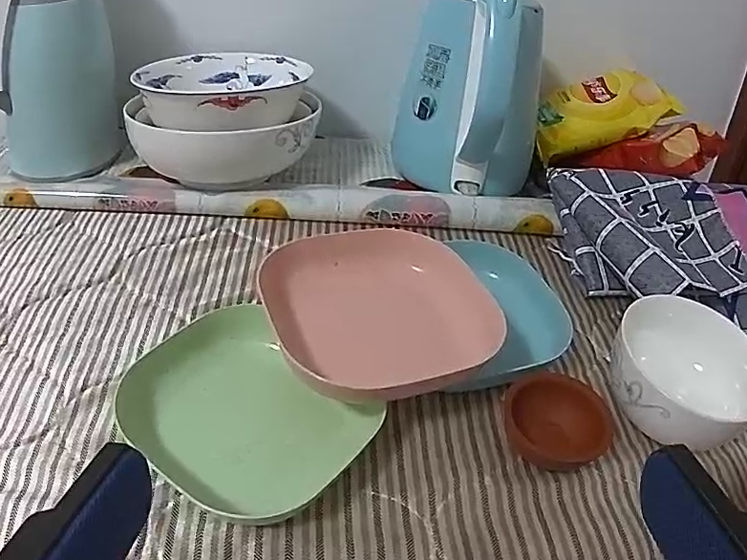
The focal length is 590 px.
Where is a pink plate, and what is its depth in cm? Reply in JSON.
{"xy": [372, 312], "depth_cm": 38.5}
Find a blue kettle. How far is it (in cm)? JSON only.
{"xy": [479, 72], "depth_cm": 49.3}
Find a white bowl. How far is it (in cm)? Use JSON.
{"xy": [691, 377], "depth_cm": 39.2}
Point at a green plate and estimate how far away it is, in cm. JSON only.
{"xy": [213, 403], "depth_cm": 34.5}
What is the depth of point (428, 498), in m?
0.318
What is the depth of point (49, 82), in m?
0.465
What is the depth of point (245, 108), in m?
0.475
